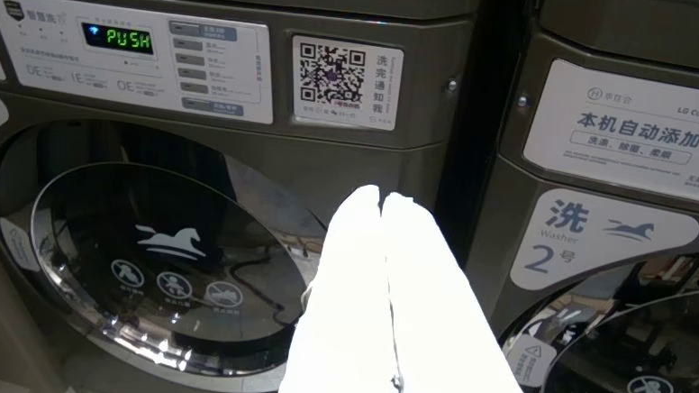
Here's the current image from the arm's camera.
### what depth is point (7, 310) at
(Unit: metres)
About 0.996m from the camera.

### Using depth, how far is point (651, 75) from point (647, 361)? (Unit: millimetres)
It's about 402mm.

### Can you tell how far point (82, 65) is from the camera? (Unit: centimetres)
Roughly 58.2cm.

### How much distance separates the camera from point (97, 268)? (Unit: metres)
I'd estimate 0.842m.

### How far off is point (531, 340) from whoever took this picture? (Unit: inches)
About 28.7in.

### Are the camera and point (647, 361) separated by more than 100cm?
No

